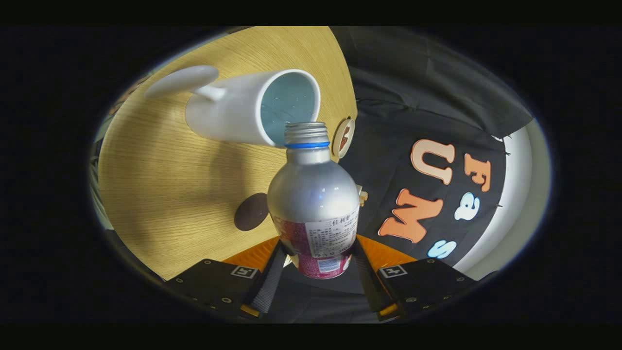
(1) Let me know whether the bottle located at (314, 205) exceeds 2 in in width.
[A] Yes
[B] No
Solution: [A]
